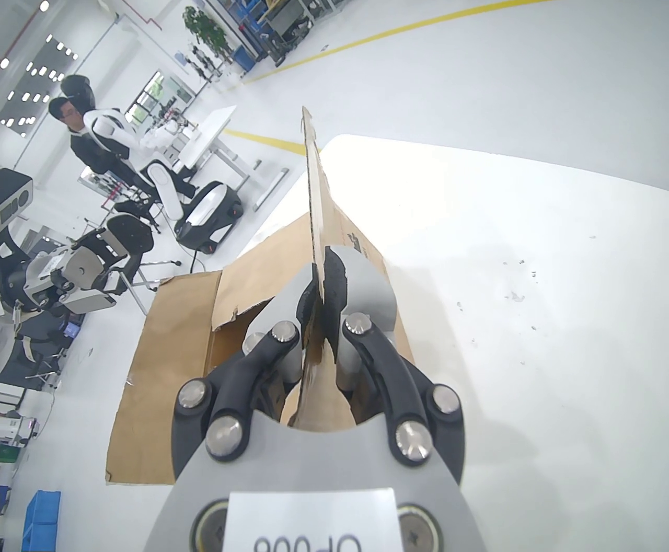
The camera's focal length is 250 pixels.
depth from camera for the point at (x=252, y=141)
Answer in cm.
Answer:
313.1
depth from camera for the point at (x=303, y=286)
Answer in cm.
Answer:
10.8
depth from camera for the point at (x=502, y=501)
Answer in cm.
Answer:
21.4
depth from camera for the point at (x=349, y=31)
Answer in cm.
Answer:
290.2
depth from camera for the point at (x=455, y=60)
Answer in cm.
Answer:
148.9
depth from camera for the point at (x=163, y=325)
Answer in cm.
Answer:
37.1
